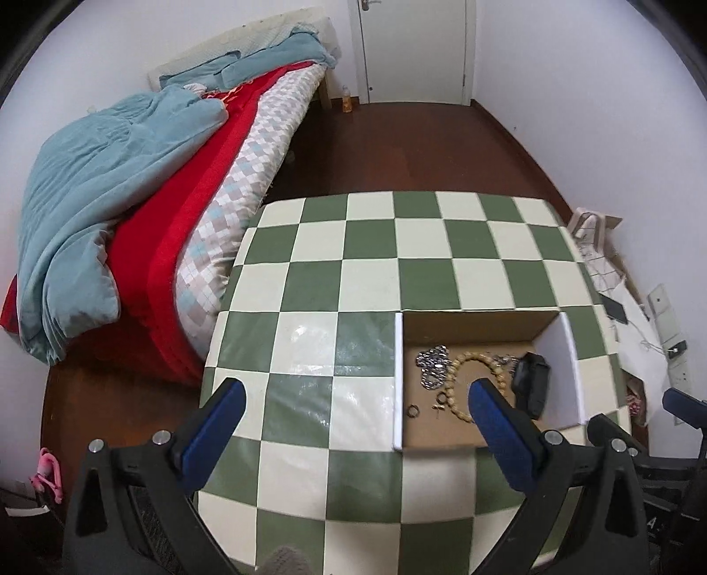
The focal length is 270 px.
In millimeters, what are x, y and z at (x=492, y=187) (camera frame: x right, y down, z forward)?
(664, -545, 1109)

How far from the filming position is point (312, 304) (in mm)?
337

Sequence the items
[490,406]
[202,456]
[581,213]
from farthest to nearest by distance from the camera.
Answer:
[581,213] > [490,406] > [202,456]

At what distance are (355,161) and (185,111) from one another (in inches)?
36.65

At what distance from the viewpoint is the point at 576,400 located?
0.175 meters

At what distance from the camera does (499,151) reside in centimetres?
129.6

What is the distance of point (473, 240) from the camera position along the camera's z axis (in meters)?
0.367

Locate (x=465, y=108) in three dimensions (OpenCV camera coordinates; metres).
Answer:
(0.909, -1.586, 1.693)

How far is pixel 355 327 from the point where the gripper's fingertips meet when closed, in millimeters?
186

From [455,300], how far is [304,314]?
18.8cm

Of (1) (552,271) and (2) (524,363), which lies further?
(1) (552,271)

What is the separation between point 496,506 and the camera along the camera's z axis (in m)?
0.191

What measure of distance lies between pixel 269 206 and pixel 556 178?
4.338 ft

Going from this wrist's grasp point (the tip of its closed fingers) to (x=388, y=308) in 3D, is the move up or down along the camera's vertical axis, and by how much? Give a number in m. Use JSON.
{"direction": "up", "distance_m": 0.025}

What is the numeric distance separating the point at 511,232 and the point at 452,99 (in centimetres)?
211.6

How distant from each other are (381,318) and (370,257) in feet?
0.308

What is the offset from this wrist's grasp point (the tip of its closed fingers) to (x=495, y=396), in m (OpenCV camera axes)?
(0.055, 0.003, -0.038)

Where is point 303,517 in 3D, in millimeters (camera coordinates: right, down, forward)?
(-53, 221, 207)

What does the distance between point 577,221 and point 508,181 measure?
69.0 cm

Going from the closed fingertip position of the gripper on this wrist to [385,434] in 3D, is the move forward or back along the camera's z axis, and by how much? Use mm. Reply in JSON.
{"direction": "forward", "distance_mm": 119}

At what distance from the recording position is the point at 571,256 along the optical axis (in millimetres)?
337

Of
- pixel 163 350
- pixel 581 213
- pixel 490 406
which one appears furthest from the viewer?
pixel 581 213

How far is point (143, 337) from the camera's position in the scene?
0.401 meters

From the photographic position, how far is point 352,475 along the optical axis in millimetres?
230

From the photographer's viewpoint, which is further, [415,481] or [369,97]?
[369,97]

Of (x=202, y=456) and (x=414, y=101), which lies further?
(x=414, y=101)

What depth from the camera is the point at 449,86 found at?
1.580m
